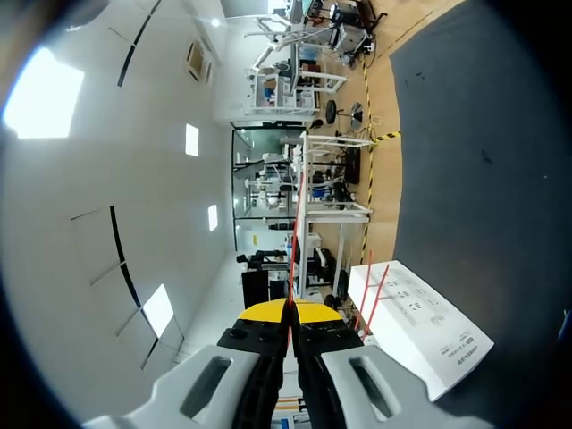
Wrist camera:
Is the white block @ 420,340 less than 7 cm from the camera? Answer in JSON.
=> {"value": false}
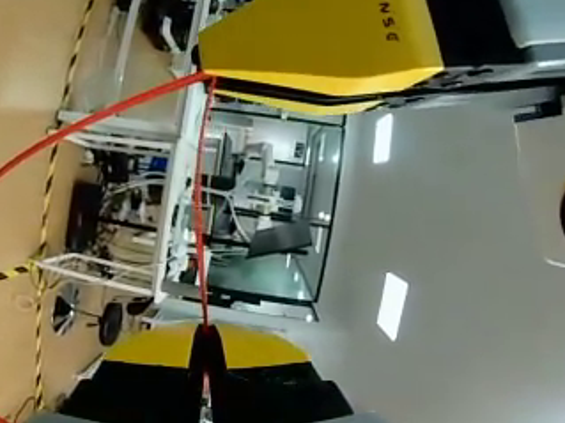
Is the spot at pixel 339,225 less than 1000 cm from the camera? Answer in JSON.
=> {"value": true}
